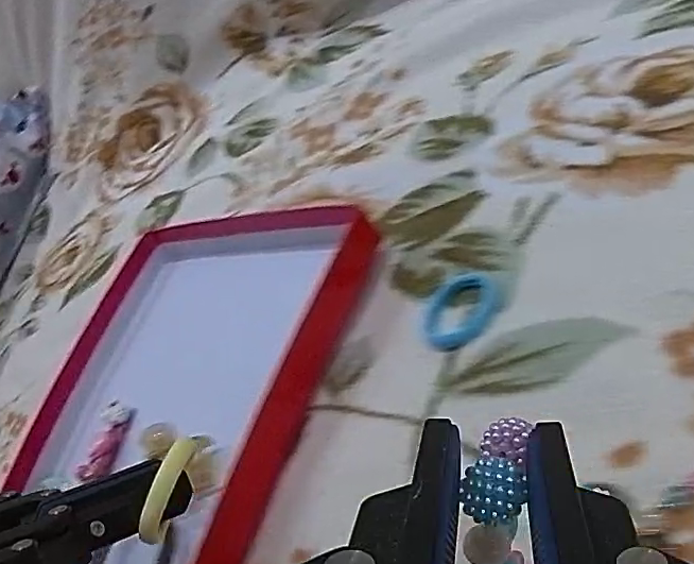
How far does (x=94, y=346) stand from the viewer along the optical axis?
1.393 feet

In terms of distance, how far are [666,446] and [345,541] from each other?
0.123 m

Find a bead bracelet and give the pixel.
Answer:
(497, 477)

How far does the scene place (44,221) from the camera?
0.763m

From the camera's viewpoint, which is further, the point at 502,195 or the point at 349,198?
the point at 349,198

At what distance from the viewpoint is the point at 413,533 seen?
0.280 ft

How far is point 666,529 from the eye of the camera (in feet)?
0.546

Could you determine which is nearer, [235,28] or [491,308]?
[491,308]

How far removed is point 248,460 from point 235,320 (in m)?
0.119

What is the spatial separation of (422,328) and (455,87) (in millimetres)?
184

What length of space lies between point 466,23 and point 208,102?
0.285 meters

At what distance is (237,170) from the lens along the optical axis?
533mm

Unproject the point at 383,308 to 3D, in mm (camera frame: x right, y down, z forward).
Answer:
(18, 13, 318)

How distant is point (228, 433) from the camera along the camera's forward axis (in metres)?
0.317

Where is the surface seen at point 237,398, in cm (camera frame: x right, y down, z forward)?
(-5.7, 5.9, 32.9)

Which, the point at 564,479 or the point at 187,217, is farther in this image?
the point at 187,217

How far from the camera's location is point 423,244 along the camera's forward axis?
13.05 inches

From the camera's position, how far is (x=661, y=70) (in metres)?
0.291
